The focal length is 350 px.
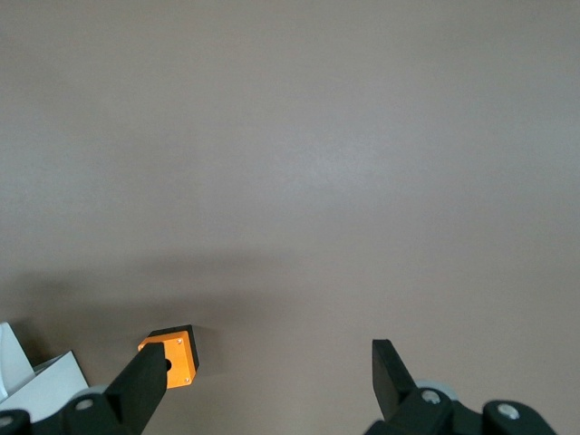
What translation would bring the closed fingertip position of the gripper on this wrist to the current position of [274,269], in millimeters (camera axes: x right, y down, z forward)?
(-21, 30, 459)

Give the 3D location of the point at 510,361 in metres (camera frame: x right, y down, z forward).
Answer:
(0.411, 0.268, 0.654)

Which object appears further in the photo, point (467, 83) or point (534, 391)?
point (534, 391)

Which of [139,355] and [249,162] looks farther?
[249,162]

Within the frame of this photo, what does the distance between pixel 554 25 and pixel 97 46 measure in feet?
2.618

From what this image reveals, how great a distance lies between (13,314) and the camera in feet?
1.979

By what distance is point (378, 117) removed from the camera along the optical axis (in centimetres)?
61.6

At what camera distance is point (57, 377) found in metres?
0.545

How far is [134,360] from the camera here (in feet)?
0.439

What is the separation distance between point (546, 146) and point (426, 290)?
34.3cm

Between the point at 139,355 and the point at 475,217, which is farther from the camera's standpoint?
the point at 475,217

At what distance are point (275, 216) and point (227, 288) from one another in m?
0.154

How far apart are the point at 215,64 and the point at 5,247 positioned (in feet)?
1.565

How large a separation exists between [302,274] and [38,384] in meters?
0.429

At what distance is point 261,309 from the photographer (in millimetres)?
625

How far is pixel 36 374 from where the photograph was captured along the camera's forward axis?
0.521m

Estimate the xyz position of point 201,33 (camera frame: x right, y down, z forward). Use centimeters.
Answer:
(-15.4, -31.5, 59.3)

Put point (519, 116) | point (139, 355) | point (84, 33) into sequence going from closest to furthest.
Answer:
1. point (139, 355)
2. point (84, 33)
3. point (519, 116)

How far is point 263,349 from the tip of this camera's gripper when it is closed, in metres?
0.500

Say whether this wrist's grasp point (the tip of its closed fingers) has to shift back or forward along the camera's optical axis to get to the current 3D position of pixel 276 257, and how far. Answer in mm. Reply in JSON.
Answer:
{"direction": "forward", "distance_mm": 457}

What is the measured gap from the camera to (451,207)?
0.632 metres

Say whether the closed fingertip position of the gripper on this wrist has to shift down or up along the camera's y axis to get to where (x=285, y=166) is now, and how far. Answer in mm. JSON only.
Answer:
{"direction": "up", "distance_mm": 152}

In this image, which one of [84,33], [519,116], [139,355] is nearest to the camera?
[139,355]

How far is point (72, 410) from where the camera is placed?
0.101 metres

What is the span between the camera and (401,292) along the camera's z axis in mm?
636

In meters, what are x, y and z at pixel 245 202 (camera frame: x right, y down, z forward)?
(-0.082, -0.029, 0.613)

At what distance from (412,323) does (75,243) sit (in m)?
0.615
